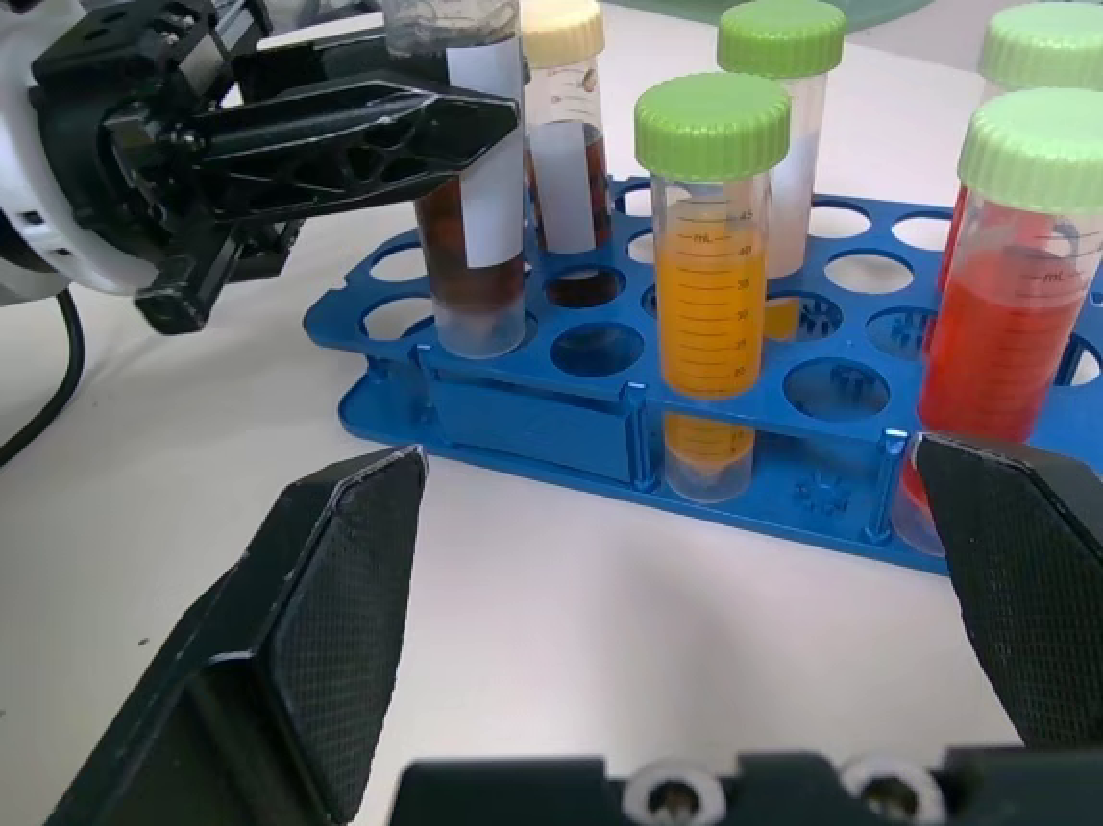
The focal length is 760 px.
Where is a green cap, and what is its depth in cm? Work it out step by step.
Location: (706, 125)
Edge pixels: (635, 127), (788, 127)
Size in the image = 788 - 635 = 153 px
Real size ≈ 3.2 cm
Depth = focal length · real size / size in the image = 760 · 3.2 / 153 = 15.9 cm
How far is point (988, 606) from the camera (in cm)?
8.6
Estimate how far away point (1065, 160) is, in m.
0.134
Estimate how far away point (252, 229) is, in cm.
18.6
